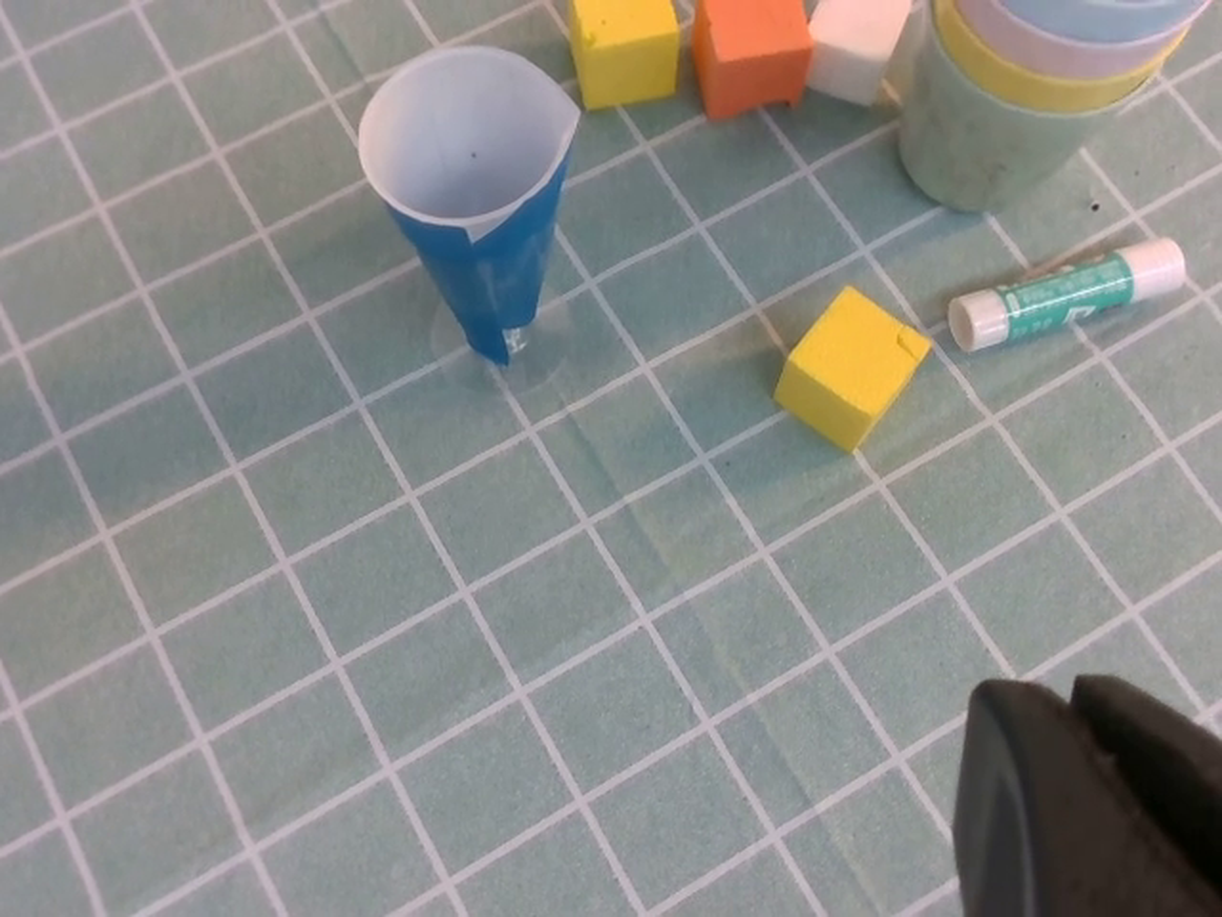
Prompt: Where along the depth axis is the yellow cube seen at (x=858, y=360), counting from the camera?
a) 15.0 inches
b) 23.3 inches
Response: a

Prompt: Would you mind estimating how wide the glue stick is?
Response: 0.7 inches.

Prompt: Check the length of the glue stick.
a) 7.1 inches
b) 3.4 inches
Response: b

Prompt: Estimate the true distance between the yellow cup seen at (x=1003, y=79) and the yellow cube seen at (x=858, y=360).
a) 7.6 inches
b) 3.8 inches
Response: b

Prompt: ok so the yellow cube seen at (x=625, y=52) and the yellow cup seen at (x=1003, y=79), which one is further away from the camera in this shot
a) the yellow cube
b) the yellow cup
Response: a

